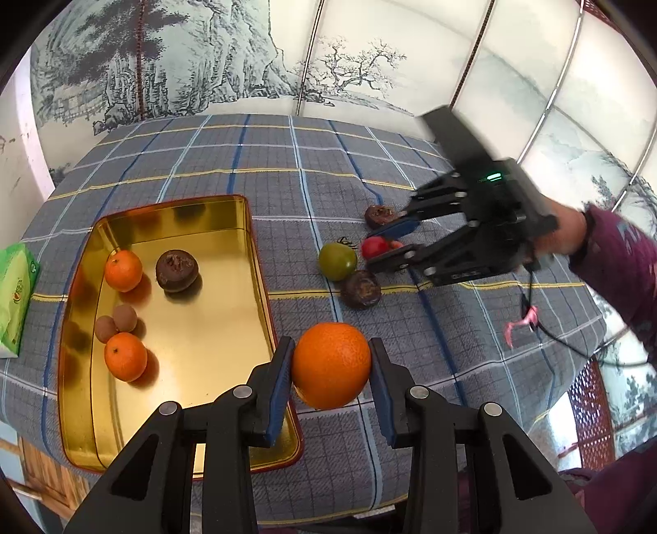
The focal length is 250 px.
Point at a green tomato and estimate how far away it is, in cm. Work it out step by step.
Position in the image: (338, 260)
Edges: (318, 262), (357, 262)
Size in the image = 357 - 318 = 39 px
Actual size ~ 3.7 cm
Distance from the camera = focal length * actual size / size in the image = 250 * 3.7 / 39 = 23.7 cm
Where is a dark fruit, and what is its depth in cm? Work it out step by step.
Position in the image: (361, 290)
Edges: (342, 300), (377, 281)
Size in the image = sqrt((377 - 342)**2 + (300 - 281)**2) = 40 px
Actual size ~ 3.7 cm
Distance from the camera = focal length * actual size / size in the image = 250 * 3.7 / 40 = 23.1 cm
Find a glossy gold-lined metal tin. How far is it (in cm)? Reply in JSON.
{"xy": [204, 336], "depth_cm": 19.2}
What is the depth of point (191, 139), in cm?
39.7
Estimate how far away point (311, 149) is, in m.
0.436
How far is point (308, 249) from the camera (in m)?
0.276
